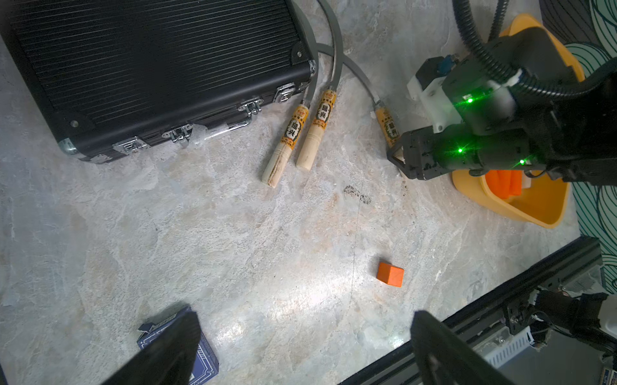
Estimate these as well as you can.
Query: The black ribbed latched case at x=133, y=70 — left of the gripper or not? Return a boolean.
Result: True
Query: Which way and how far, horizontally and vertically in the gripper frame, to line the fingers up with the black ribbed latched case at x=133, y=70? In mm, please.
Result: It's 181mm left and 97mm up.
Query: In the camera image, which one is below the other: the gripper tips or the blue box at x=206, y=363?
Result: In the camera image, the blue box at x=206, y=363 is below the gripper tips.
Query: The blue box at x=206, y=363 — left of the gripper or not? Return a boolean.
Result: True
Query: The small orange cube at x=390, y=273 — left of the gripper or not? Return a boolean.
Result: False
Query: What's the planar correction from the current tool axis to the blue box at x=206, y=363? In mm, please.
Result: It's 128mm left and 222mm down in the gripper's frame.
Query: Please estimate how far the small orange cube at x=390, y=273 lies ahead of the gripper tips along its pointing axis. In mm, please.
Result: Around 206mm forward.
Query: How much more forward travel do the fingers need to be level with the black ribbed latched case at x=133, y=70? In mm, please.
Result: It's 199mm.
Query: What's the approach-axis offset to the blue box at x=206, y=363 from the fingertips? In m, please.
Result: Around 0.098m to go.
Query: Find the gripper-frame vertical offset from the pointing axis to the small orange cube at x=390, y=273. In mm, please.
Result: Go 184mm down.
